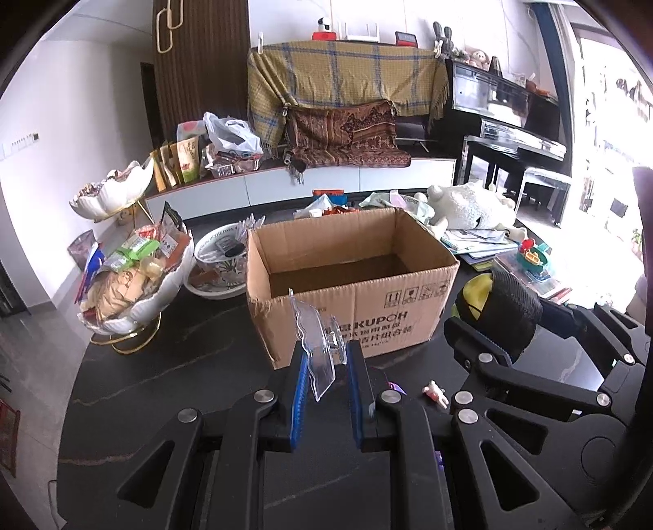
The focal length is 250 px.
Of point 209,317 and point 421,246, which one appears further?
point 209,317

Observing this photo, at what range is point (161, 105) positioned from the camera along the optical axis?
1.11 meters

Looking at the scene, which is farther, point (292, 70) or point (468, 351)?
point (292, 70)

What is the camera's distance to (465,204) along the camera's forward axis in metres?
0.49

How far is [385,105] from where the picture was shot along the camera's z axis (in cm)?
124.5

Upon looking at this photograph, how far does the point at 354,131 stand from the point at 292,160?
1.509ft

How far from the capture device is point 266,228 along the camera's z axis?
0.34 m

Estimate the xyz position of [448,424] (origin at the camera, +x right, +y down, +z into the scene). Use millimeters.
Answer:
(39, 45, 64)

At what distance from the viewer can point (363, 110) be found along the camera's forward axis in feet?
4.16

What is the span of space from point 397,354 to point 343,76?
1.53 m

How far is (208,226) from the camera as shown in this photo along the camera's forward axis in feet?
4.61

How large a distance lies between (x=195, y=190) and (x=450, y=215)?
4.290 ft

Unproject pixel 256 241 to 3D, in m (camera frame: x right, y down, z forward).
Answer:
(-0.097, -0.058, 0.338)

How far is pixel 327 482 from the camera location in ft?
0.72

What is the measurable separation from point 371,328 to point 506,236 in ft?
1.67

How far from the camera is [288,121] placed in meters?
1.26

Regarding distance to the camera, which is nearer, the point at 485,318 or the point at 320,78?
the point at 485,318
